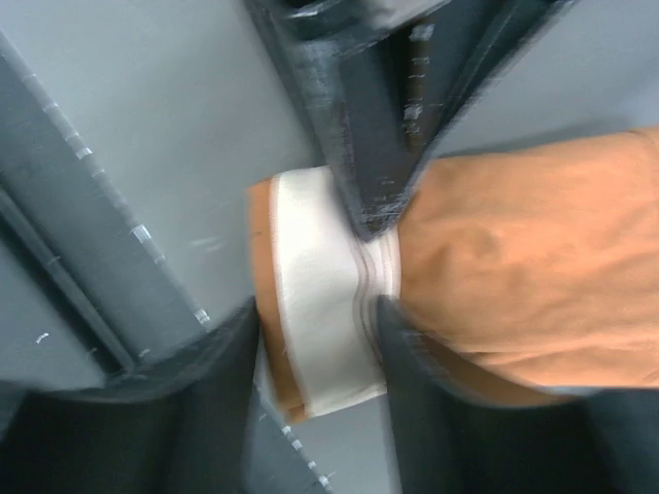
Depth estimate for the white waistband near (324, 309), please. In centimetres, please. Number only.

13

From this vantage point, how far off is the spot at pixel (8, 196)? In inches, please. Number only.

6

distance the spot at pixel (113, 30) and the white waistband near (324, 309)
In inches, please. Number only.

5

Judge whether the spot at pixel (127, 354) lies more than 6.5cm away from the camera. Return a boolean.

true

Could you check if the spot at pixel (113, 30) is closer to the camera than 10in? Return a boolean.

true

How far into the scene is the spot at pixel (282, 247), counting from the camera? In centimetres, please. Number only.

12

